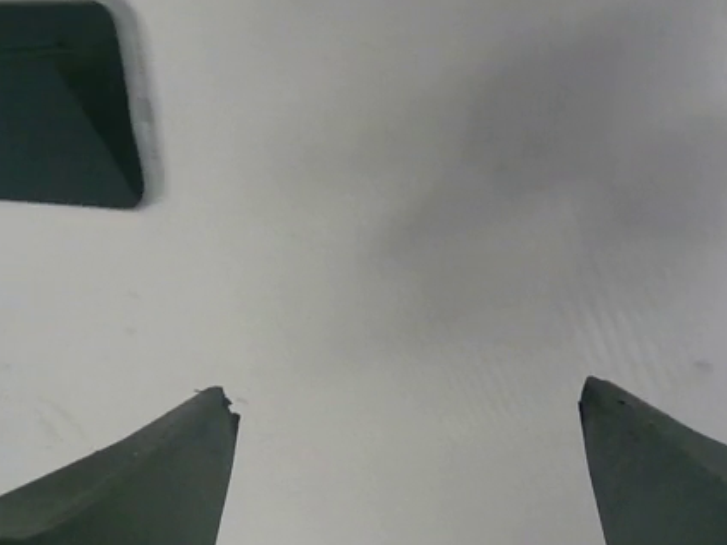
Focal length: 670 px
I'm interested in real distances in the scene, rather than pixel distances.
distance from the spot at pixel x=43, y=511 to the spot at pixel x=456, y=201: 14.4 cm
distance from the spot at pixel x=686, y=96 to the spot at pixel x=278, y=326: 15.0 cm
distance from the spot at pixel x=583, y=5 to the spot at pixel x=381, y=196: 7.7 cm
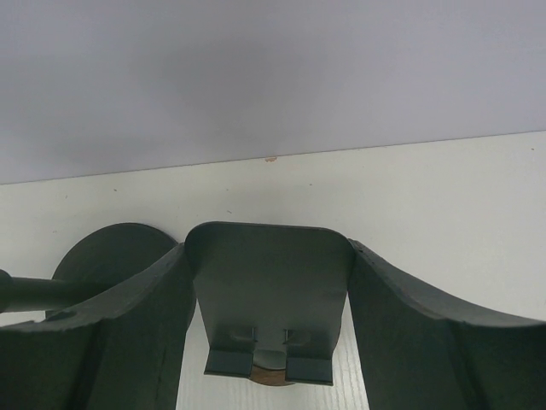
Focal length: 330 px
distance from the spot at pixel x=20, y=60 to the spot at pixel x=242, y=167: 15.8 cm
distance from the spot at pixel x=382, y=315 to the spot at pixel x=389, y=395: 2.2 cm
distance from the spot at pixel x=279, y=371 to the spot at pixel x=62, y=20: 23.1 cm
